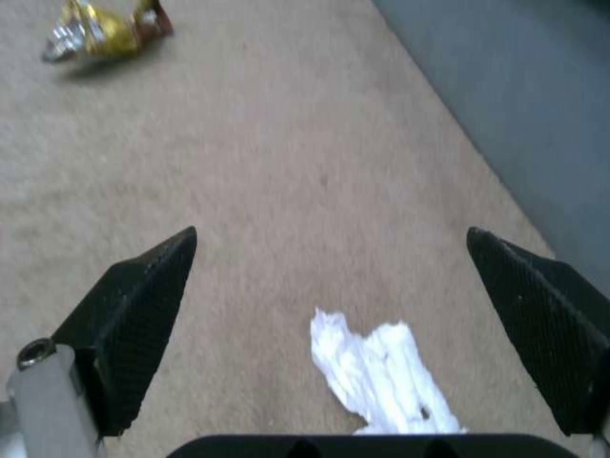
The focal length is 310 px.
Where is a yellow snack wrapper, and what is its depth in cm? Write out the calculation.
Pixel: (104, 32)
Opposite edges: (51, 31), (172, 31)
Size in the image = 172 − 51 = 121 px
Real size ≈ 15.6 cm
Depth = focal length × real size ÷ size in the image = 310 × 15.6 ÷ 121 = 40.0 cm
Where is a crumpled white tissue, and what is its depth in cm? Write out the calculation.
Pixel: (381, 375)
Opposite edges: (338, 400), (419, 355)
Size in the image = √((419 − 338)² + (400 − 355)²) = 93 px
Real size ≈ 7.5 cm
Depth = focal length × real size ÷ size in the image = 310 × 7.5 ÷ 93 = 25.0 cm
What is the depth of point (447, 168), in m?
0.367
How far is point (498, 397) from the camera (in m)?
0.253
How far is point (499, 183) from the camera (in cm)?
35.0
